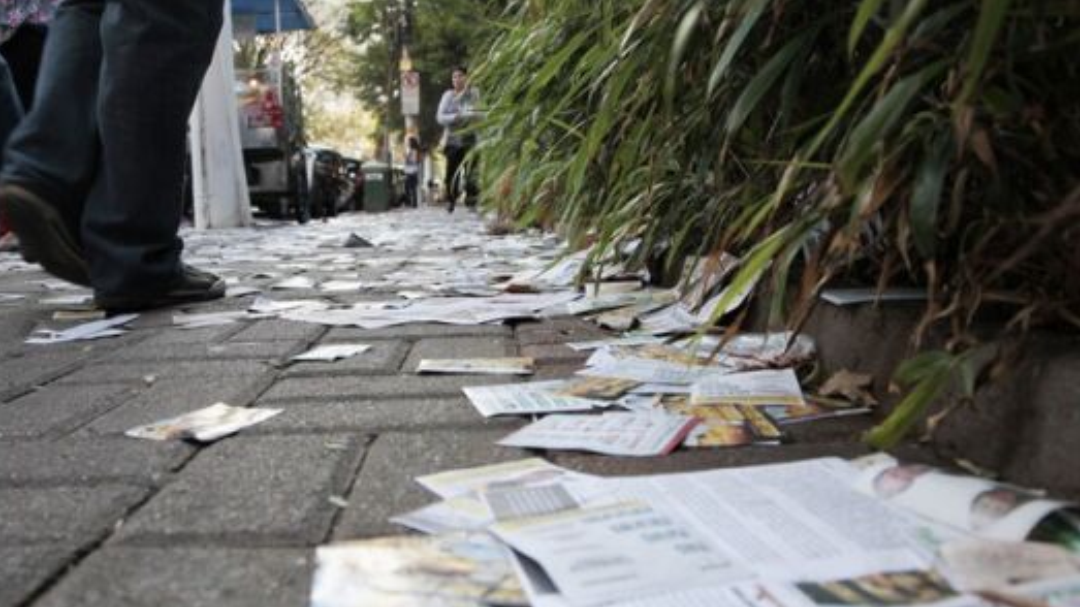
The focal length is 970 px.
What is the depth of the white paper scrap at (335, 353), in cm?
193.4
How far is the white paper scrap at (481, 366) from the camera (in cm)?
173.1
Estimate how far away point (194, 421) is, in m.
1.387
